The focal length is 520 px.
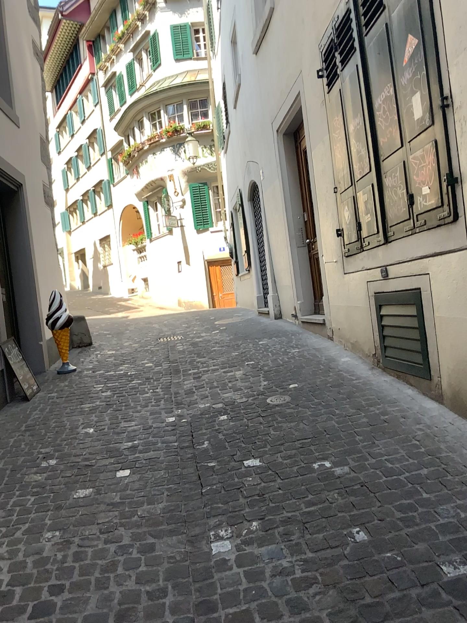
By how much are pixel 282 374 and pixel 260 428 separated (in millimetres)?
1266

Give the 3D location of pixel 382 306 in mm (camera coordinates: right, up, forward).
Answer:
(1203, 25, 4246)

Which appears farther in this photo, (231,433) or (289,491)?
(231,433)

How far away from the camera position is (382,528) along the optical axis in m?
2.21

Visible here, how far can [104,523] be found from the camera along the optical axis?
253 cm

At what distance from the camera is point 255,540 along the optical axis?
2258 mm

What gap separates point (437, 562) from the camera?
6.45 feet

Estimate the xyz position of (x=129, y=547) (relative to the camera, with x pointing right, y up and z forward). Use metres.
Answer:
(-0.47, -1.06, 2.31)

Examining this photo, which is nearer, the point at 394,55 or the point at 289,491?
the point at 289,491

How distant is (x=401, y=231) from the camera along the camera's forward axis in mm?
3646

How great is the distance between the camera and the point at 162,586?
2.03 metres

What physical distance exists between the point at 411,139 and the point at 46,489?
10.2 ft

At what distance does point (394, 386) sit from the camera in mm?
4027

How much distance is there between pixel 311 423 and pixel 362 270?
167 cm

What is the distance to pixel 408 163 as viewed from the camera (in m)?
3.41

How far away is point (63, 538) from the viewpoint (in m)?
2.44

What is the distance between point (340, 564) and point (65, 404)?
3.21 m

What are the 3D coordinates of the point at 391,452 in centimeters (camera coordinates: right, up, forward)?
(87, -79, 288)

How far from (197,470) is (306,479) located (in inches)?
26.3

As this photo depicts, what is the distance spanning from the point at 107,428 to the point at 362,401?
1.89 m
